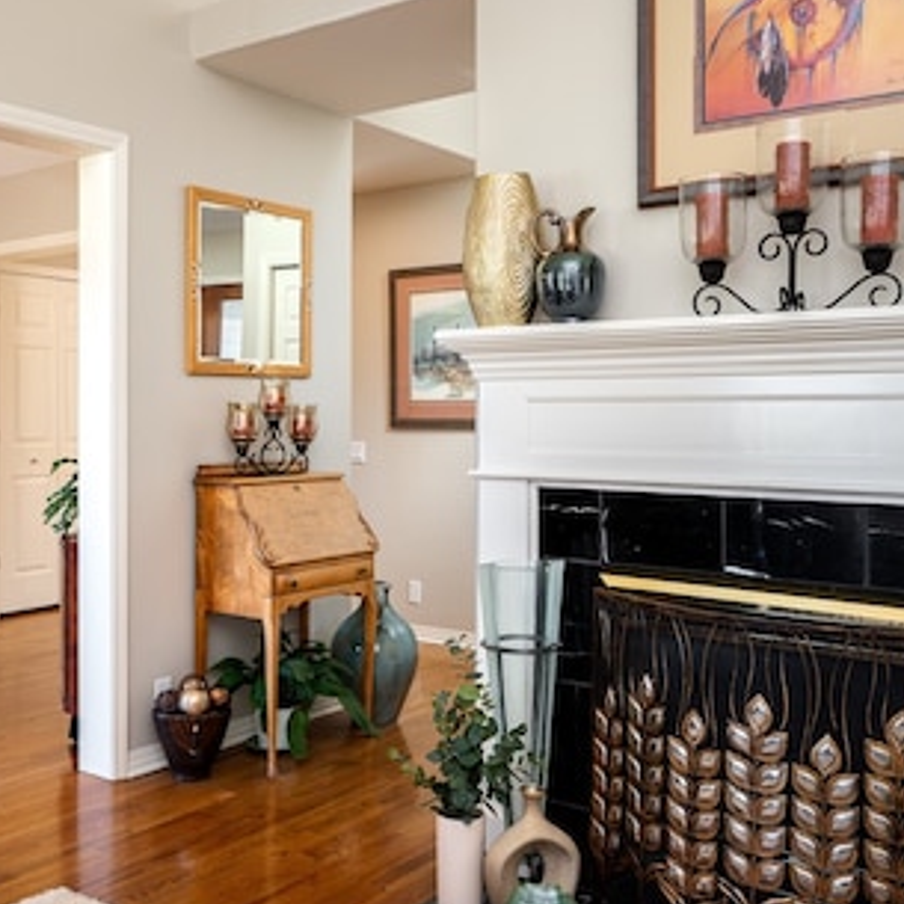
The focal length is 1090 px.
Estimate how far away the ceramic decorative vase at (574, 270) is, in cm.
270.9
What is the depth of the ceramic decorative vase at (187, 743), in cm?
376.4
